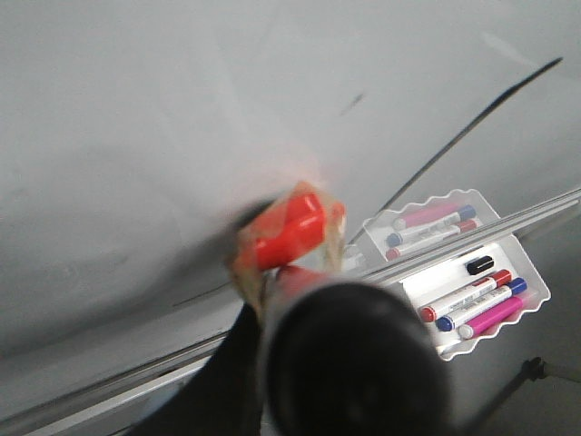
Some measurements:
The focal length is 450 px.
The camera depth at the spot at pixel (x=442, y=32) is 3.0 inches.
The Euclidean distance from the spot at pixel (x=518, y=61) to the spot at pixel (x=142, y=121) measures 3.3 inches.
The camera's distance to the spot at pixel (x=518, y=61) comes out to 4.0 inches.
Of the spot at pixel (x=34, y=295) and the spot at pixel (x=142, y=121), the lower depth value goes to the spot at pixel (x=142, y=121).
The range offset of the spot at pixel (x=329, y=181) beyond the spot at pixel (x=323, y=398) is 1.6 inches.
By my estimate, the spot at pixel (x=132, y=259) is 3.9 inches from the camera.
